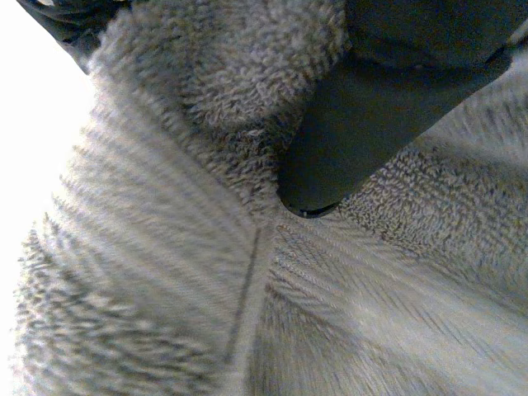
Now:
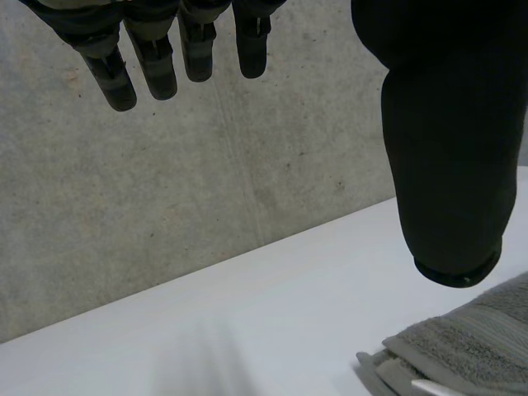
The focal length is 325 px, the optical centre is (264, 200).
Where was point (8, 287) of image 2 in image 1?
out of view
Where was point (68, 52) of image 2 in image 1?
out of view
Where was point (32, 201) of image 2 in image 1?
out of view
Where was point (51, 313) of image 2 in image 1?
out of view
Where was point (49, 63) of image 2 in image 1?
out of view
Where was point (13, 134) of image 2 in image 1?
out of view
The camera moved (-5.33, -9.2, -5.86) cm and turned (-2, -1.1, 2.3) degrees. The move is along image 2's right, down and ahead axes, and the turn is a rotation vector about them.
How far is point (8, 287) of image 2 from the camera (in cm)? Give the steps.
Match in image 1: out of view, so can't triangulate
Depth by eye ≈ 56.3 cm
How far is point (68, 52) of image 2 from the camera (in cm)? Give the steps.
Match in image 1: out of view, so can't triangulate
Depth by eye ≈ 54.1 cm
